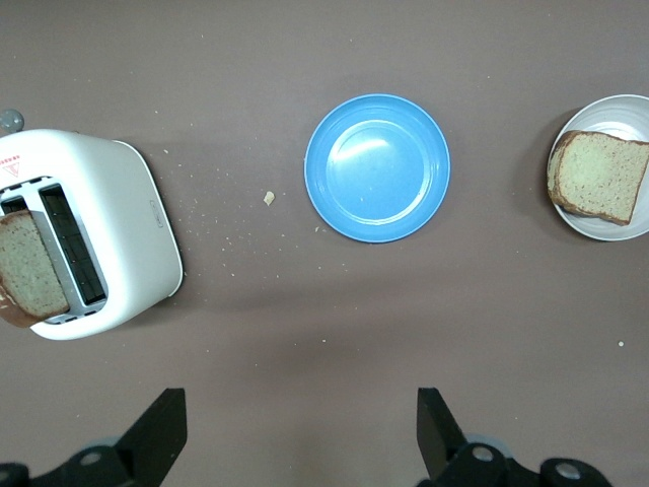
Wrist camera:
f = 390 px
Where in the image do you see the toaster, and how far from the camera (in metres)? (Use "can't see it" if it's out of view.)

[113, 203], 0.425m

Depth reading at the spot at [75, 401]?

I'd estimate 0.599m.

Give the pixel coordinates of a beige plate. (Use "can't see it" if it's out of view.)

[608, 228]

